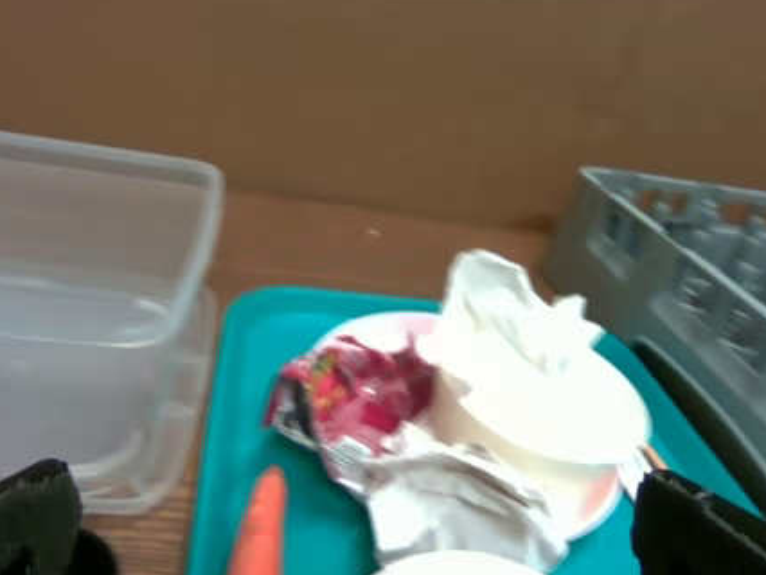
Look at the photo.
Query: Should the operator aim the camera further left or right to frame the orange carrot seen at (267,520) in the middle?
Result: Left
Query: Should a planner that only sees the right half of the picture be able to grasp the orange carrot seen at (267,520)?
Result: No
